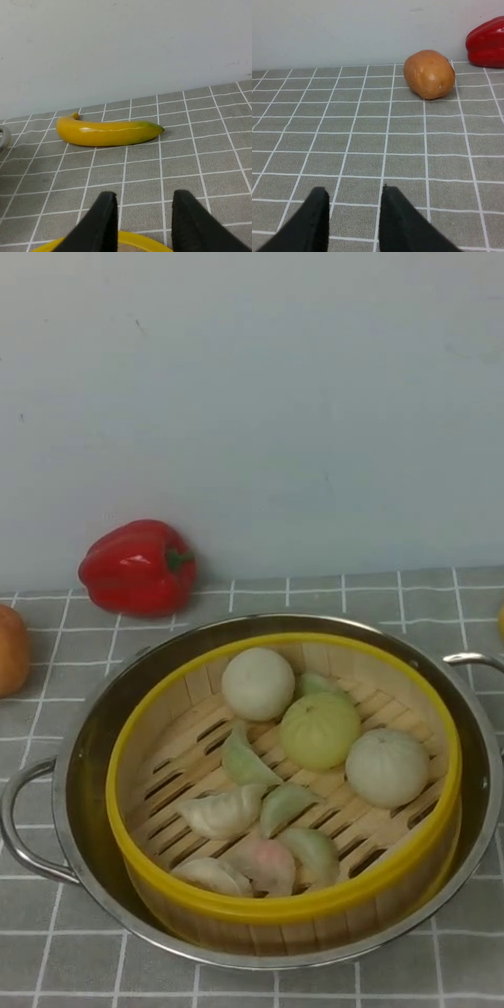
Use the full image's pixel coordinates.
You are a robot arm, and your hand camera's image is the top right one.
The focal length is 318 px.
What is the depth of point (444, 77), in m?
0.426
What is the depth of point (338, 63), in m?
0.590
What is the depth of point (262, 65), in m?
0.615
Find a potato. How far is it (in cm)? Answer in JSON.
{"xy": [429, 74], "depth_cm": 42.9}
